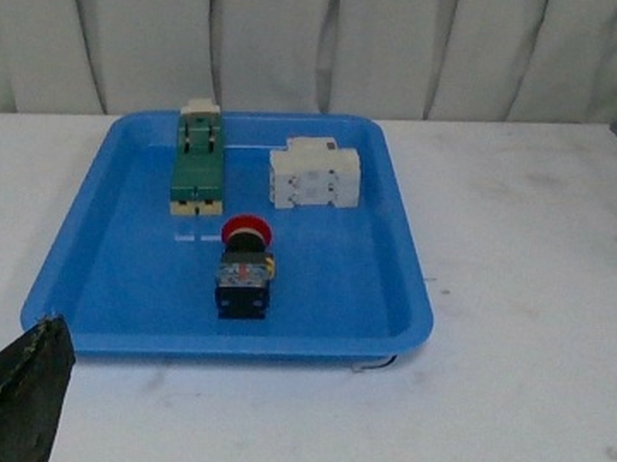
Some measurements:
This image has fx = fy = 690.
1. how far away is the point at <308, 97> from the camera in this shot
The point at <308, 97> sits about 720 mm away.
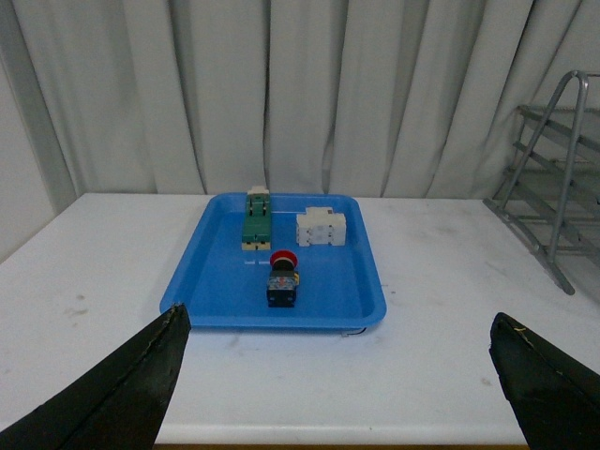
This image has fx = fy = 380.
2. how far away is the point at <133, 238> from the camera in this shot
The point at <133, 238> sits about 614 mm away.
